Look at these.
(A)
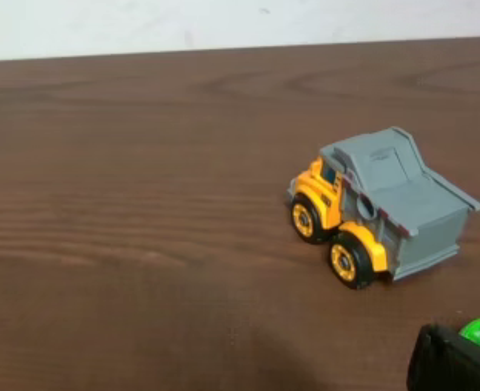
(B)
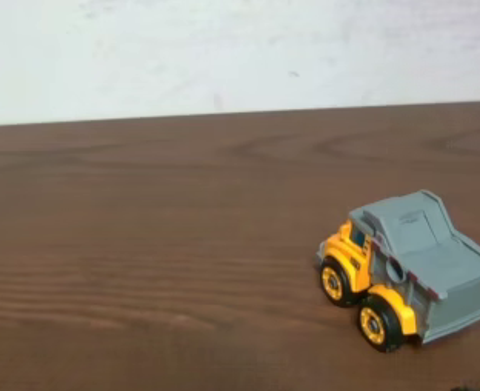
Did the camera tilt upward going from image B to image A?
No.

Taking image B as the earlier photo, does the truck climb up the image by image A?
Yes.

